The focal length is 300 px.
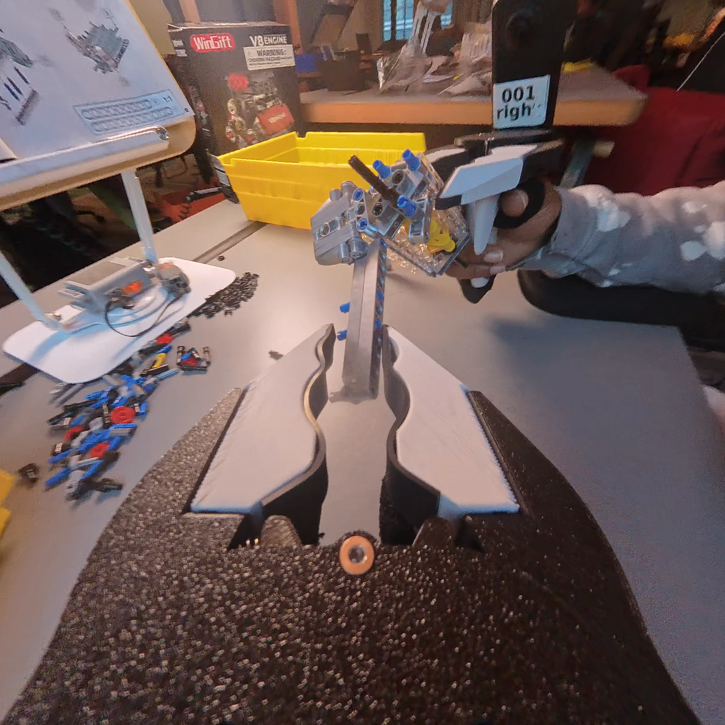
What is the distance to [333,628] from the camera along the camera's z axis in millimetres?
44

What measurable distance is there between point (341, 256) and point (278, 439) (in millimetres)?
112

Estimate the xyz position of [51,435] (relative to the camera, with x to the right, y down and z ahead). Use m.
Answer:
(-0.261, 0.061, 0.255)

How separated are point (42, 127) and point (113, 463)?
0.275 meters

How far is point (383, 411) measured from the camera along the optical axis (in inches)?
10.00

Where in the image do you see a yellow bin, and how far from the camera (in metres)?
[274, 180], 0.476 metres

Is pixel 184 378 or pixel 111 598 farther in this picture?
pixel 184 378

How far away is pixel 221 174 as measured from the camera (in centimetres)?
61.7

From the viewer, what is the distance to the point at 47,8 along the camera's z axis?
251 millimetres

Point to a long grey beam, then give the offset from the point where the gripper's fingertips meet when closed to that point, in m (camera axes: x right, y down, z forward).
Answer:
[363,310], offset (0.000, -0.010, -0.013)

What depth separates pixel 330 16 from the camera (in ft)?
7.927

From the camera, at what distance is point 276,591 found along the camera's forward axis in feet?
0.156

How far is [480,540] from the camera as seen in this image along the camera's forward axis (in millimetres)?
58

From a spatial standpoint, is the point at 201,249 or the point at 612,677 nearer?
the point at 612,677

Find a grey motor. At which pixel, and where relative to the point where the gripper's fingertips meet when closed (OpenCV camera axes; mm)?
(125, 280), offset (-281, -82, 208)

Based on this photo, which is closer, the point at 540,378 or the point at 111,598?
the point at 111,598

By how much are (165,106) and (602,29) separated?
3728 millimetres

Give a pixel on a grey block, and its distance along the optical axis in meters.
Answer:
(337, 231), 0.162 meters

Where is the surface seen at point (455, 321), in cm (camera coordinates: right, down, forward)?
(10.1, -4.5, 33.0)

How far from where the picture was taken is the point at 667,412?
9.32 inches

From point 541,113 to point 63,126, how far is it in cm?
38.9

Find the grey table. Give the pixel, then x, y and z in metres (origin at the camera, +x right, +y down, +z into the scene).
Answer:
[549, 392], at (0.158, 0.025, 0.257)
